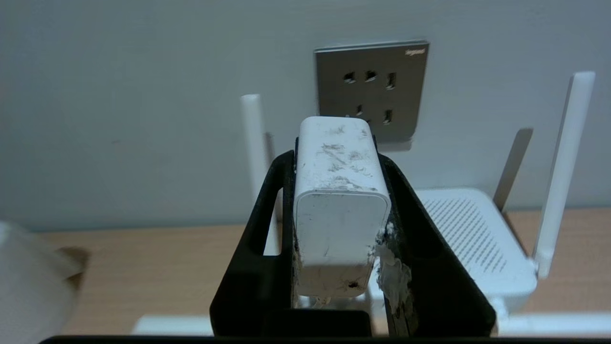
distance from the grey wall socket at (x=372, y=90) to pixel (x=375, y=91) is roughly 0.003 meters
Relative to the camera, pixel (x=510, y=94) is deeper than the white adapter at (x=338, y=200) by 0.166 meters.
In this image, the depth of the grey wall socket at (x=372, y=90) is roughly 0.244 meters.
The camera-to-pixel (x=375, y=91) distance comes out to 0.245 meters.
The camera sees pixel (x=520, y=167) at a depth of 0.303 meters.
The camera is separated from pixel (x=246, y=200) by 0.337 meters.
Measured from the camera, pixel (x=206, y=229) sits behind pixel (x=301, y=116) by 0.093 meters.
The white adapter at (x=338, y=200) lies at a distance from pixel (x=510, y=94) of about 0.242 meters.
